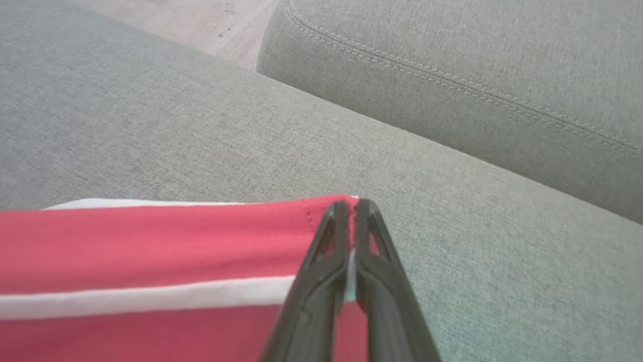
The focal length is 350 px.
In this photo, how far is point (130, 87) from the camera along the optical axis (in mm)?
214

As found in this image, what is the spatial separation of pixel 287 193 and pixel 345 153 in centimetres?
4.5

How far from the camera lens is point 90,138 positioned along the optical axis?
7.23 inches

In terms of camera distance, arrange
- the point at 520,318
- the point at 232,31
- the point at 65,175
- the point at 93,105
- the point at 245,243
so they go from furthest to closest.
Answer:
the point at 232,31 > the point at 93,105 > the point at 65,175 > the point at 520,318 > the point at 245,243

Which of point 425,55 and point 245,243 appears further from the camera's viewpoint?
point 425,55

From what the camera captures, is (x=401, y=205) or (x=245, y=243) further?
(x=401, y=205)

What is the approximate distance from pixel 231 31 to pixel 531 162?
2.479ft

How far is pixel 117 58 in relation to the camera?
0.233 meters

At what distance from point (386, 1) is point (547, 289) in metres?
0.272

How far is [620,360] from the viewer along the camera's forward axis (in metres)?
0.133

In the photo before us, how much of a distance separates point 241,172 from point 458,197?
0.376 ft

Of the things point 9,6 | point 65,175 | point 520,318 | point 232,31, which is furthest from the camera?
point 232,31

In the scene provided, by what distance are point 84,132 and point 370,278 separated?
0.583 feet

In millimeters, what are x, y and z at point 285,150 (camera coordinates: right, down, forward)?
(-20, -17, 193)

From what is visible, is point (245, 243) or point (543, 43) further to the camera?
point (543, 43)

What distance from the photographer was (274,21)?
0.353m

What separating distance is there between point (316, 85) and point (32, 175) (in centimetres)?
22.7

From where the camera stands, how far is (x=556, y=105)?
0.880 ft

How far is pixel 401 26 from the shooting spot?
0.996ft

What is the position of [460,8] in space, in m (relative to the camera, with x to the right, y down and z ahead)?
(0.125, -0.156, 0.305)

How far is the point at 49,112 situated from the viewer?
0.194 metres

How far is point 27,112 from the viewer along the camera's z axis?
19.2cm

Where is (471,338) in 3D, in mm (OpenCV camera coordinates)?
(60, 63, 135)
